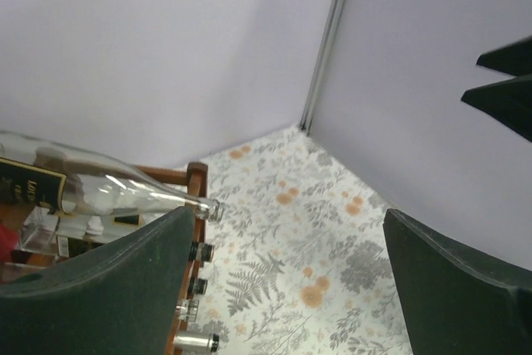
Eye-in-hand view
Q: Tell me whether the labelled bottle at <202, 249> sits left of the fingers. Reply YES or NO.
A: YES
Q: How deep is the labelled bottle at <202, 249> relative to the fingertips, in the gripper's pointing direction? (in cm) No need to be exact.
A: 16 centimetres
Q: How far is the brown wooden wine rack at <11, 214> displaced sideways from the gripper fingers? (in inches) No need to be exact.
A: 13 inches left
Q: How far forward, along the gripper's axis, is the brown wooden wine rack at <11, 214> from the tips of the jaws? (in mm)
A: 133 millimetres
